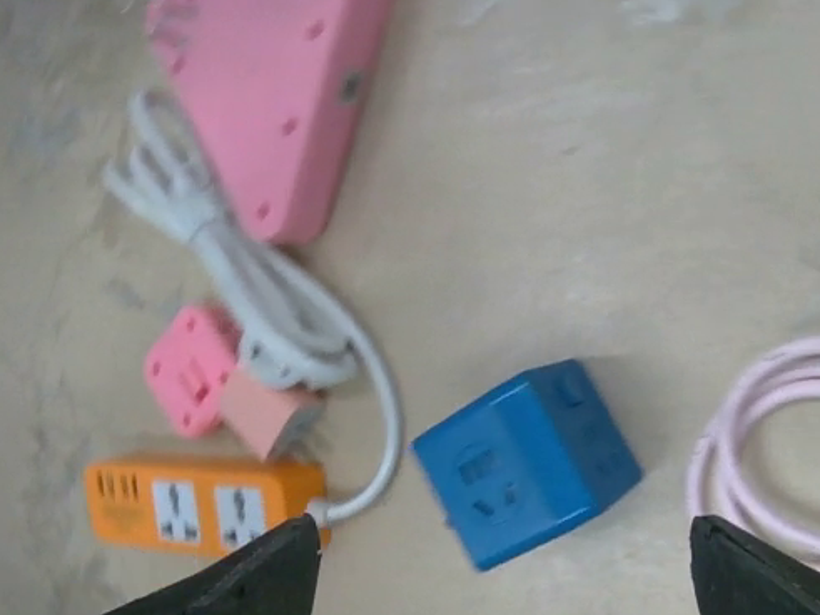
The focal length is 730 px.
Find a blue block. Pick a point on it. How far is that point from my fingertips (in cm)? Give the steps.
Where the fingertips would meet: at (505, 534), depth ≈ 14.8 cm
Blue block: at (528, 462), depth ≈ 26.3 cm
Forward = object depth − fingertip depth = 26.3 − 14.8 = 11.5 cm
Right of the fingertips ≈ 0.7 cm
Down from the fingertips ≈ -0.6 cm
Distance = √(forward² + right² + down²) = √(11.5² + 0.7² + (-0.6)²) = 11.5 cm
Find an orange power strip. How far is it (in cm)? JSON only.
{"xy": [174, 503], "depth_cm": 39.4}
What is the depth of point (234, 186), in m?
0.341
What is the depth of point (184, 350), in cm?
39.5
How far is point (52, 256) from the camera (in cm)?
46.0
